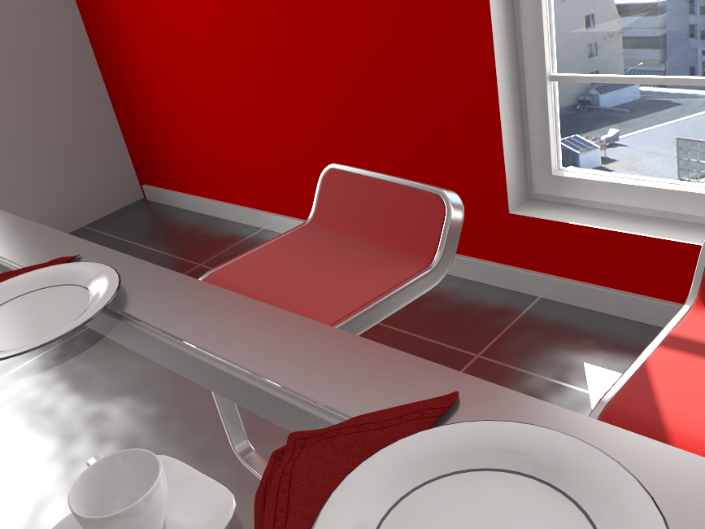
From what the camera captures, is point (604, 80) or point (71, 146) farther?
point (71, 146)

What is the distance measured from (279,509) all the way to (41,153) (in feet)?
12.1

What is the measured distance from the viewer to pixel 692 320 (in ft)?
3.37

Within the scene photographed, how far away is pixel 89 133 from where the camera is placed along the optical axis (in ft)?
12.9

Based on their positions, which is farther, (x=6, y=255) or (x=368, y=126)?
(x=368, y=126)

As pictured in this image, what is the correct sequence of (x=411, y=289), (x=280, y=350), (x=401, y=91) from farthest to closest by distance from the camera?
(x=401, y=91)
(x=411, y=289)
(x=280, y=350)

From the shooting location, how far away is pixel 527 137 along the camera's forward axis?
2427 mm

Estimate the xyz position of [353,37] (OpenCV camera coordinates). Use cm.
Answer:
(0, -81, 257)

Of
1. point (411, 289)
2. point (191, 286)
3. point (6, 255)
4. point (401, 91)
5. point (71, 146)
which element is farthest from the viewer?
point (71, 146)

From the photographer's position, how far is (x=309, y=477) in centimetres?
52

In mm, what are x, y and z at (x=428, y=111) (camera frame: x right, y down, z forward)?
(264, -529, 2492)

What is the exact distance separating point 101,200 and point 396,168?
206cm

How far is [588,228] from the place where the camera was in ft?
7.46

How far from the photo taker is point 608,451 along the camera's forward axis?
0.49 m

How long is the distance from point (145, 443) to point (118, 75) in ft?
11.7

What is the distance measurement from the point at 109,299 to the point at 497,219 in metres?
1.88

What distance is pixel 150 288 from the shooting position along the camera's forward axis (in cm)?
85

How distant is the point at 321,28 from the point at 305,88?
280 mm

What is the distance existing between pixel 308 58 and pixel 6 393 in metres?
2.27

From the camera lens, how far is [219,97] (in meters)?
3.28

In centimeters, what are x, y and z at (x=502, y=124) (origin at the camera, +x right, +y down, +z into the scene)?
(48, -45, 232)

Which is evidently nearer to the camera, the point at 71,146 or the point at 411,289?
the point at 411,289

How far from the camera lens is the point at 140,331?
0.76 metres
